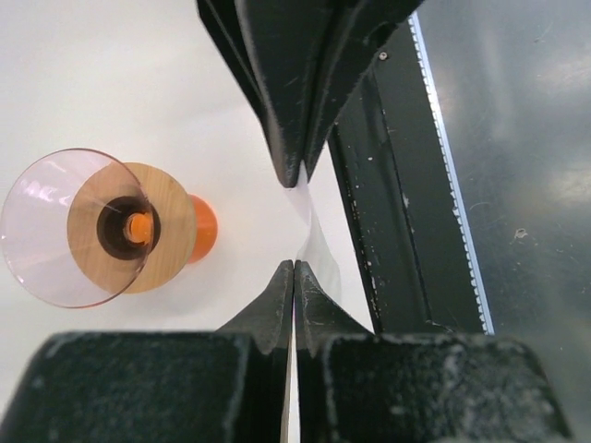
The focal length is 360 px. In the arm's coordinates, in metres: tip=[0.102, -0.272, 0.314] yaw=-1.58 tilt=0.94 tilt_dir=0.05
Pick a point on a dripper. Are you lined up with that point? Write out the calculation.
Dripper: pixel (65, 226)
Going straight down, the gripper lands at: (318, 250)
Error right in the image ≈ -0.219 m
Error up in the image ≈ 0.026 m
Image right, in the arm's axes = (cos(yaw), sin(yaw)) = (cos(-1.58), sin(-1.58)) = (-0.009, -1.000)
Image up, in the arm's axes = (-sin(yaw), cos(yaw)) = (1.000, -0.009)
Move = error right · image right + error up · image up = -0.219 · (-0.009, -1.000) + 0.026 · (1.000, -0.009) = (0.028, 0.219) m
Goal = tip + move = (0.102, -0.272) + (0.028, 0.219) = (0.130, -0.053) m
Distance to move = √(0.028² + 0.219²) = 0.221 m
Lined up (within 0.02 m)? 0.221 ≥ 0.02, so no
